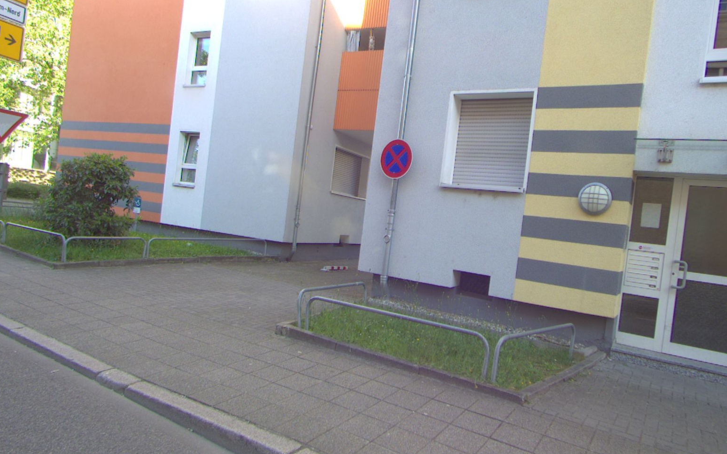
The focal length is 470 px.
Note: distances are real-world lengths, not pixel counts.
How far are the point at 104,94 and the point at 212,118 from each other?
4895 millimetres

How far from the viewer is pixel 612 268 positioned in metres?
5.50

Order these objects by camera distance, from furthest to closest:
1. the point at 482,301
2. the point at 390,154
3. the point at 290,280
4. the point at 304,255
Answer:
the point at 304,255, the point at 290,280, the point at 390,154, the point at 482,301

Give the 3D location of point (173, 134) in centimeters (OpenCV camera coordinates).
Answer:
(-551, -262, 1411)

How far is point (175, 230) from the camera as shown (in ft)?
46.6

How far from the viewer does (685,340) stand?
5395 millimetres

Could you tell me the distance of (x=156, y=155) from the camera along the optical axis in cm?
1447

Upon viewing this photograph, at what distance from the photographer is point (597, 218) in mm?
5650

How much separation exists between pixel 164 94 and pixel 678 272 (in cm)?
1389

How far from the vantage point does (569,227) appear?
5807 mm

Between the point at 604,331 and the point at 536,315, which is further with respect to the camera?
the point at 536,315

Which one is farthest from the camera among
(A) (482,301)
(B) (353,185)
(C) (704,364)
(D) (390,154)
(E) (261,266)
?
(B) (353,185)

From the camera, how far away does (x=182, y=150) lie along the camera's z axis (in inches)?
557

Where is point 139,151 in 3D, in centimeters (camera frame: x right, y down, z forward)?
(-683, -222, 1487)

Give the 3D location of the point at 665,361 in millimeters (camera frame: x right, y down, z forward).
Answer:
(3553, 1527, 5203)

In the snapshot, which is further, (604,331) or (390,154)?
(390,154)

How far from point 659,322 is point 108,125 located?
16145 millimetres

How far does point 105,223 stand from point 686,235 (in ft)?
32.8

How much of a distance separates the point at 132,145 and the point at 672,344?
1499 cm

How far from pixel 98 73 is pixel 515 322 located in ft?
51.6

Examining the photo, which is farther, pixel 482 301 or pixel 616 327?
pixel 482 301

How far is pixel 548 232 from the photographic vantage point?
5.93 metres

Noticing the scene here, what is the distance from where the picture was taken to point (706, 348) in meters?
5.30
